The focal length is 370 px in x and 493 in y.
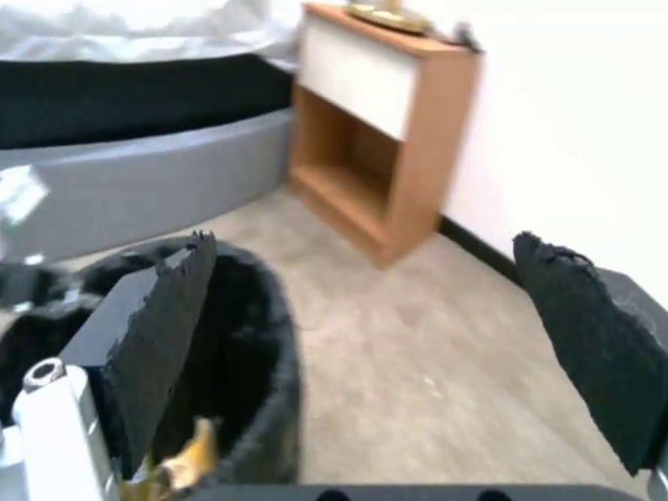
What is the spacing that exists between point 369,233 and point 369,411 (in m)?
0.410

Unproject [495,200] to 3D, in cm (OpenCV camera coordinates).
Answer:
(46.9, -10.8, 105.7)

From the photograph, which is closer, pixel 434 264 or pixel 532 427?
pixel 532 427

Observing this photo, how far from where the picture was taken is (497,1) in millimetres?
940

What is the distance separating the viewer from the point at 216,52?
88.3 centimetres

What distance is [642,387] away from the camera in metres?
0.079

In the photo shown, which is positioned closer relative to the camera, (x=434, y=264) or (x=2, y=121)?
(x=2, y=121)

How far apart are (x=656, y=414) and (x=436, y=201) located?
1.061 m

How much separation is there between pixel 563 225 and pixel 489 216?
0.637 ft

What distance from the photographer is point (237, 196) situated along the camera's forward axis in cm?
105.3

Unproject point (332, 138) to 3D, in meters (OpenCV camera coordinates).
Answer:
(-0.004, -0.283, 1.235)

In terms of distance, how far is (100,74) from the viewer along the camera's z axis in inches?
29.38

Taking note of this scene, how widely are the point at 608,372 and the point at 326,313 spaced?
2.495ft

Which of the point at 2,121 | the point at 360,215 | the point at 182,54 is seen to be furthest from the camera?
the point at 360,215

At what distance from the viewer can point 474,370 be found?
800 mm

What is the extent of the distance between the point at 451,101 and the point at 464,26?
196 millimetres

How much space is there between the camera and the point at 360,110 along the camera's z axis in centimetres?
92.8

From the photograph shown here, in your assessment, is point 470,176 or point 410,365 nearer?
point 410,365

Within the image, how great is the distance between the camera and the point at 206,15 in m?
0.813

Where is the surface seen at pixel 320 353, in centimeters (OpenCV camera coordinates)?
(-2.7, 15.9, 75.5)

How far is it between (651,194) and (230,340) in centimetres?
93.3

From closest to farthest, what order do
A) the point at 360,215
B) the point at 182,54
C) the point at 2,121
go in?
the point at 2,121 → the point at 182,54 → the point at 360,215

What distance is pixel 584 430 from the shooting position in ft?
2.432
